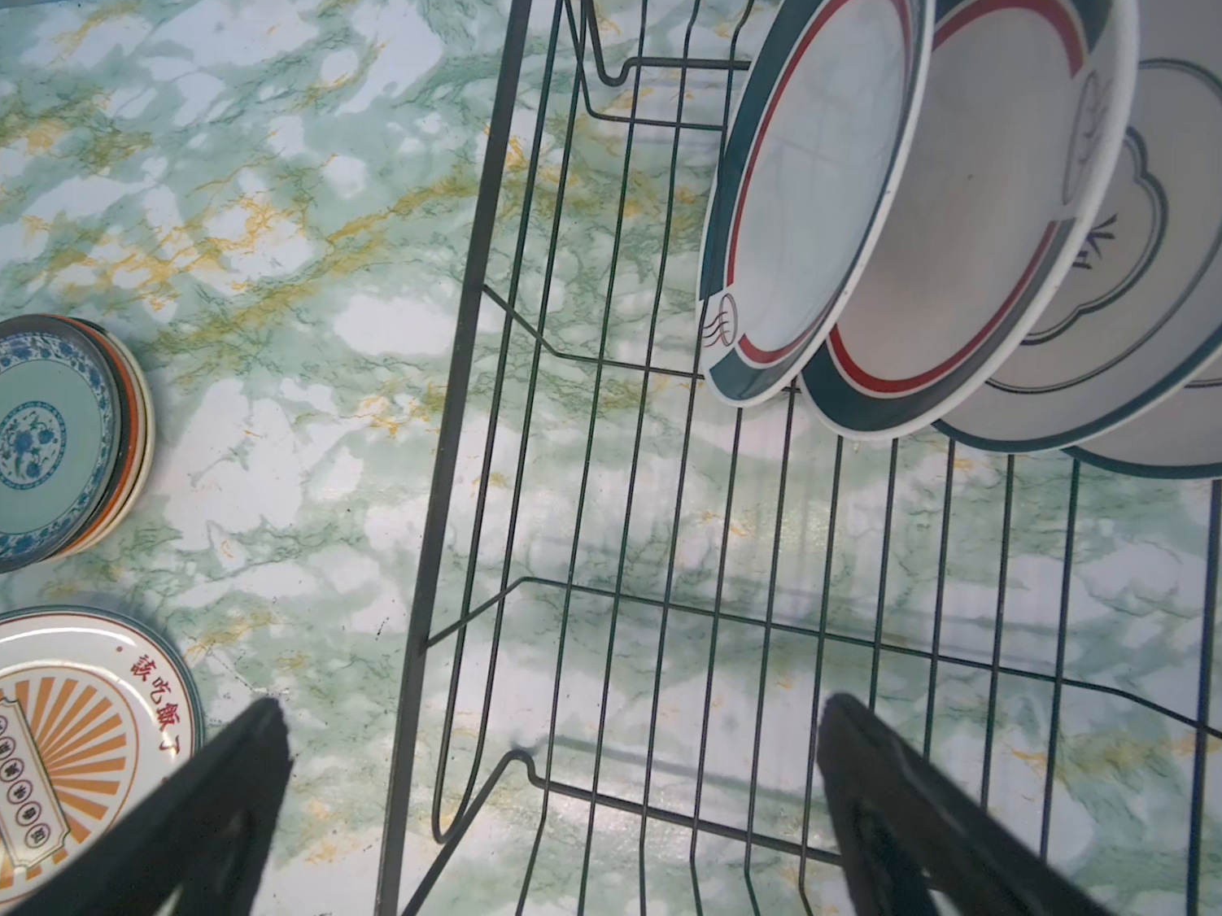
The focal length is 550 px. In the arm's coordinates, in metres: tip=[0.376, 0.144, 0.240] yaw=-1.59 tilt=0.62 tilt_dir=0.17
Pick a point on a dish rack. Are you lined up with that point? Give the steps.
Dish rack: pixel (688, 564)
Spot straight below the gripper: (591, 574)
Offset right in the picture ≈ 0.054 m
Offset up in the picture ≈ 0.006 m
Picture right, in the arm's axes = (cos(yaw), sin(yaw)) = (cos(-1.59), sin(-1.59)) = (-0.019, -1.000)
Picture up, in the arm's axes = (-sin(yaw), cos(yaw)) = (1.000, -0.019)
Move = offset right * picture right + offset up * picture up = 0.054 * (-0.019, -1.000) + 0.006 * (1.000, -0.019) = (0.005, -0.054) m
New position = tip + move = (0.376, 0.144) + (0.005, -0.054) = (0.381, 0.090) m
Distance to move = sqrt(0.005^2 + (-0.054)^2) = 0.054 m
Lined up (within 0.02 m)? 0.054 >= 0.02, so no
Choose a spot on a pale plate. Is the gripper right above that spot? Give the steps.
Pale plate: pixel (1176, 270)
Spot straight below the gripper: (591, 574)
Offset right in the picture ≈ 0.188 m
Offset up in the picture ≈ 0.107 m
Picture right, in the arm's axes = (cos(yaw), sin(yaw)) = (cos(-1.59), sin(-1.59)) = (-0.019, -1.000)
Picture up, in the arm's axes = (-sin(yaw), cos(yaw)) = (1.000, -0.019)
Move = offset right * picture right + offset up * picture up = 0.188 * (-0.019, -1.000) + 0.107 * (1.000, -0.019) = (0.103, -0.190) m
New position = tip + move = (0.376, 0.144) + (0.103, -0.190) = (0.479, -0.046) m
Distance to move = sqrt(0.103^2 + (-0.190)^2) = 0.216 m
Lined up (within 0.02 m)? 0.216 >= 0.02, so no
